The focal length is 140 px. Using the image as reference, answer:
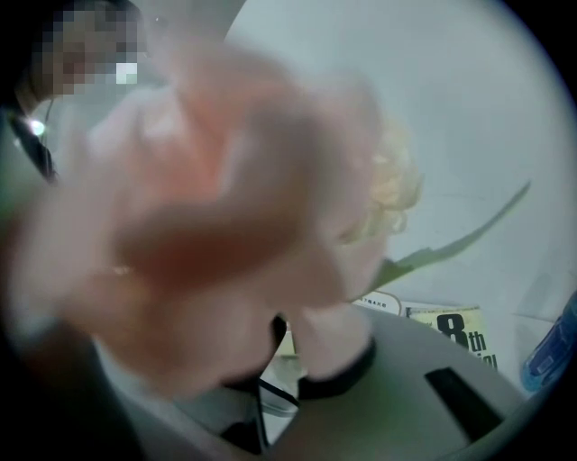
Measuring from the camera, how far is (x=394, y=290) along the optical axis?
0.28 m

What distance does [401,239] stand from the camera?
25.8 cm

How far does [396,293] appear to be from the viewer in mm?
276

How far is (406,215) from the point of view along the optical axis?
0.24m

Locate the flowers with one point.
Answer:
(226, 208)
